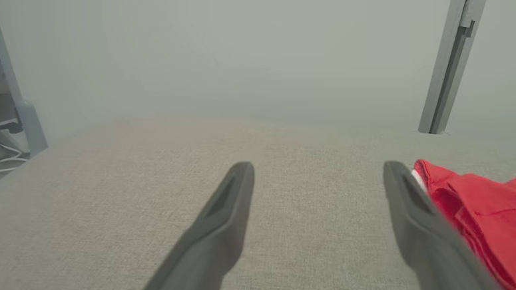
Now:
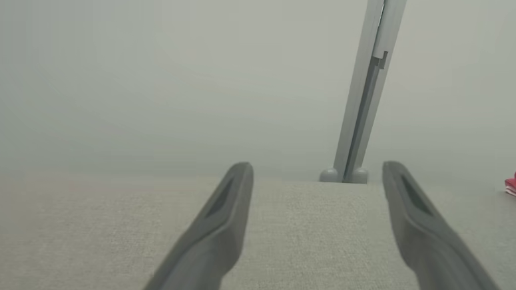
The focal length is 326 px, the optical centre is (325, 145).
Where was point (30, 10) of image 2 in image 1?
out of view
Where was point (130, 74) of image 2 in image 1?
[256, 47]
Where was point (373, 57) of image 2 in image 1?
[460, 26]
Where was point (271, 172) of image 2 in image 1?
[364, 131]
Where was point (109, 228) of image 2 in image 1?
[271, 143]
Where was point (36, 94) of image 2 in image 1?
[189, 64]
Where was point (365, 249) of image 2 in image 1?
[452, 168]
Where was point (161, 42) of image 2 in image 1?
[281, 20]
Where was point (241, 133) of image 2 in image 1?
[340, 96]
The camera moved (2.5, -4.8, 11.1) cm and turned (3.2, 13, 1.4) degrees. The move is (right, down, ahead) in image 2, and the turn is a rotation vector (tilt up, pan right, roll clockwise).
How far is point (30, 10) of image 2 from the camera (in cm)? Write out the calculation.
Same point in image 1: out of view, so can't triangulate
Estimated depth ≈ 47.3 cm
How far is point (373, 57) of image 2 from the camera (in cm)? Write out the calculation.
Same point in image 1: (460, 26)
Lens distortion: small
With the camera's turn undone = (460, 26) rotated by (-3.2, -13, -1.4) degrees = (375, 51)
Shift in y = 51 − 57 = -6 px, too small to triangulate
Estimated depth ≈ 64.8 cm
